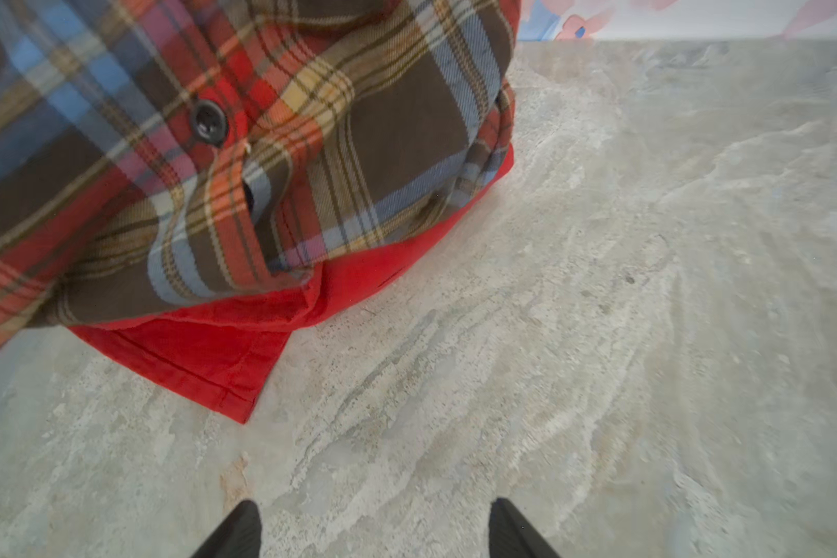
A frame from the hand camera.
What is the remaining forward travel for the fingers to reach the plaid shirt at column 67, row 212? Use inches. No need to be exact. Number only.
2
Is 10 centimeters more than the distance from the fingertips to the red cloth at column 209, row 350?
No
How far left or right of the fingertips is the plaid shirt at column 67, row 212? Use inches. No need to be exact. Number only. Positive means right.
-4
